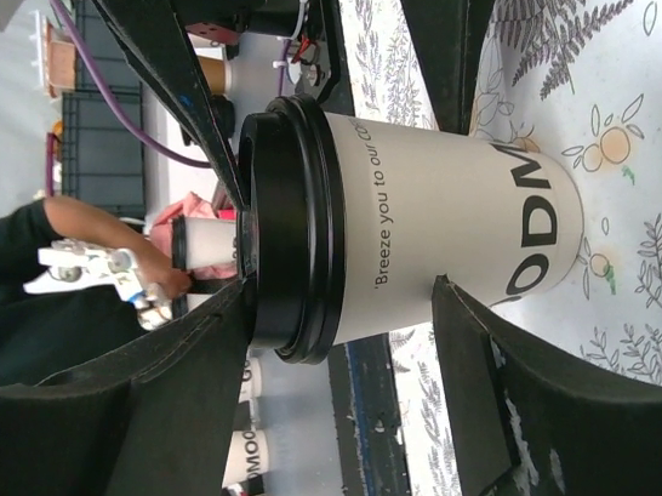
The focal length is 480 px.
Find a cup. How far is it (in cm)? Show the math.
Pixel: (249, 457)
Opposite edges: (245, 431), (245, 479)
Apparent size = 479 − 431 = 48 px
Real size ≈ 6.8 cm
Distance from the camera = focal length × real size ÷ apparent size = 480 × 6.8 ÷ 48 = 68.0 cm
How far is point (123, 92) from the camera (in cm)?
228.0
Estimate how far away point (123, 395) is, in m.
0.066
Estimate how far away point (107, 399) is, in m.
0.062
